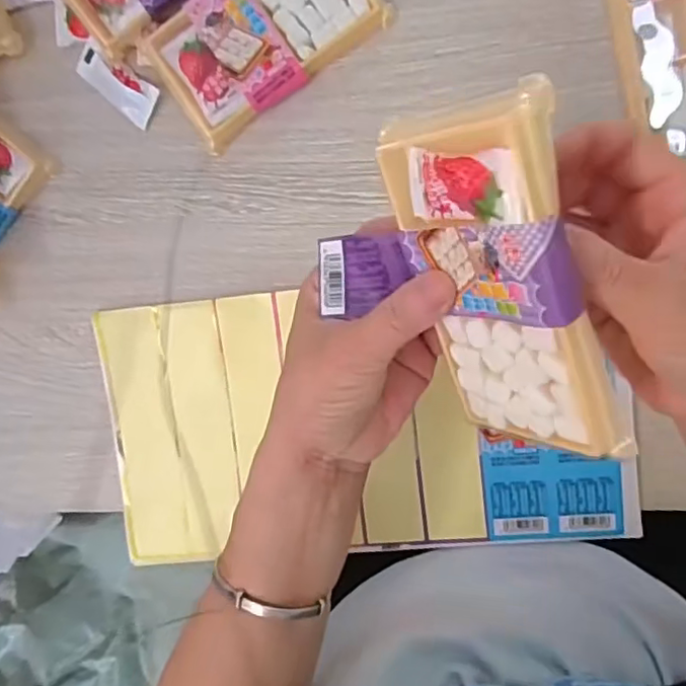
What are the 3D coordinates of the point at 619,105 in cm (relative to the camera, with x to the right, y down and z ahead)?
(15.8, -13.6, 34.2)

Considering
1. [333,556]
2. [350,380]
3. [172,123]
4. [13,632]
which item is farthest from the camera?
[13,632]

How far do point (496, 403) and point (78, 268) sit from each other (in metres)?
0.307

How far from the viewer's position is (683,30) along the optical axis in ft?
1.078

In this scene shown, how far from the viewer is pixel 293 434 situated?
0.897 feet

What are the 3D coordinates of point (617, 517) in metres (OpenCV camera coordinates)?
(0.168, 0.107, 0.364)

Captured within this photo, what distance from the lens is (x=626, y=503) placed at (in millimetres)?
363

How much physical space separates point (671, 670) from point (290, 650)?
8.44 inches

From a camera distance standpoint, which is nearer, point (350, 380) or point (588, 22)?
point (350, 380)

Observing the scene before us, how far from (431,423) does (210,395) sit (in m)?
0.147

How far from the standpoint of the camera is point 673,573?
15.34 inches

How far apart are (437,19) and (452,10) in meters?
0.010

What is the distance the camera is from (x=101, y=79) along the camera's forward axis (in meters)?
0.404

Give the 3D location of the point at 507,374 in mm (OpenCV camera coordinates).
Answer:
(65, 12, 237)

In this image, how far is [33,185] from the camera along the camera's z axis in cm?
41.5

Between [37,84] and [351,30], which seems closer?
[351,30]

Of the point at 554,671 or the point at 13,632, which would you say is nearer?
the point at 554,671

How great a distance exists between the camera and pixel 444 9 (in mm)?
364

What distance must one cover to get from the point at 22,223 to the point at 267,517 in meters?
0.276

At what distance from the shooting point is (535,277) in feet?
0.641

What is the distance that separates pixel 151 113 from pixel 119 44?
0.142 feet

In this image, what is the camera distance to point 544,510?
37.2cm

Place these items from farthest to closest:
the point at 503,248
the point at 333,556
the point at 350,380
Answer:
the point at 333,556 > the point at 350,380 > the point at 503,248
